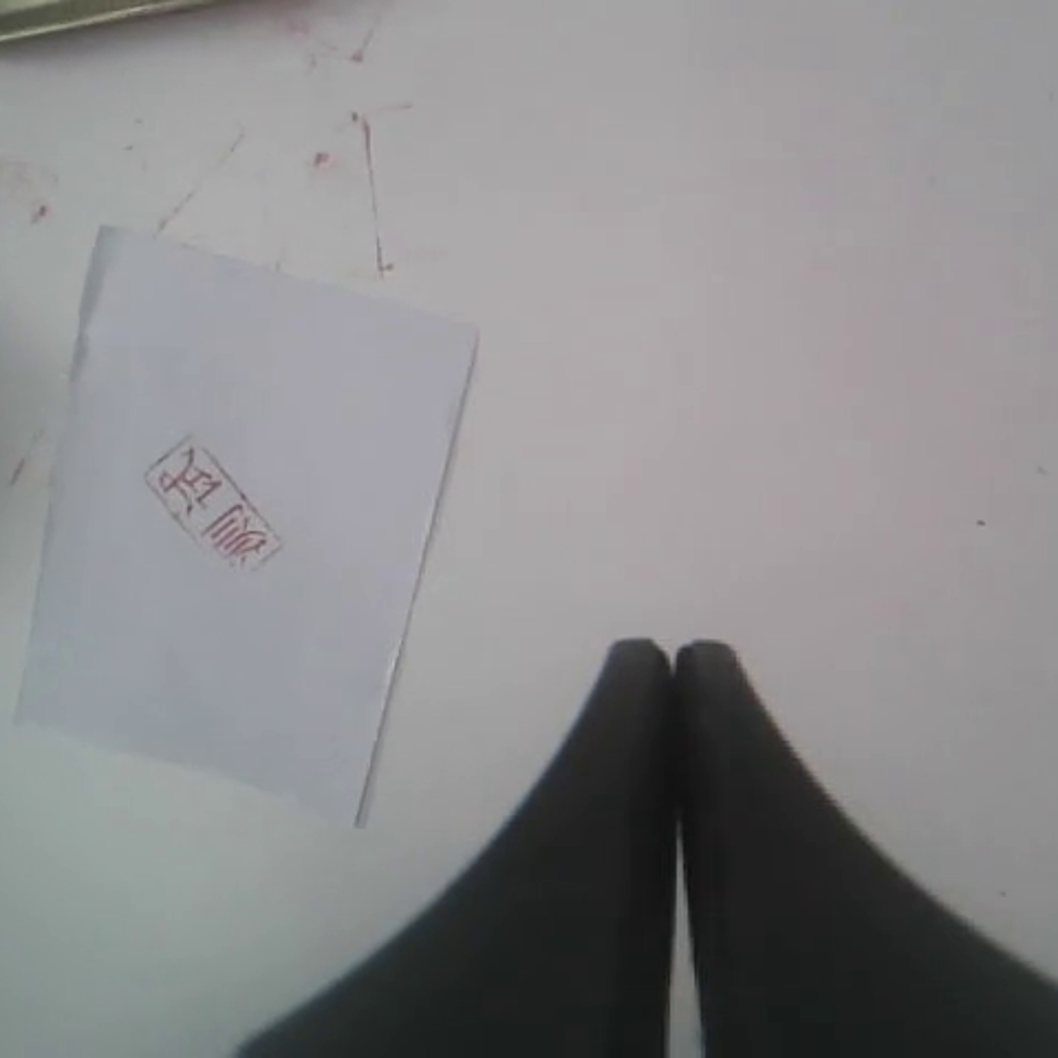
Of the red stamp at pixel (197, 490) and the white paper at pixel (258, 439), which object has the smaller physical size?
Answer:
The red stamp
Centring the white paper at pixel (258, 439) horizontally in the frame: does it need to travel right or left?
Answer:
Right
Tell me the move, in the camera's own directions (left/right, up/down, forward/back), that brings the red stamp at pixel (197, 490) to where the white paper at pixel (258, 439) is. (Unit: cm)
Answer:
1.8 cm to the right, 1.4 cm up and 0.3 cm back
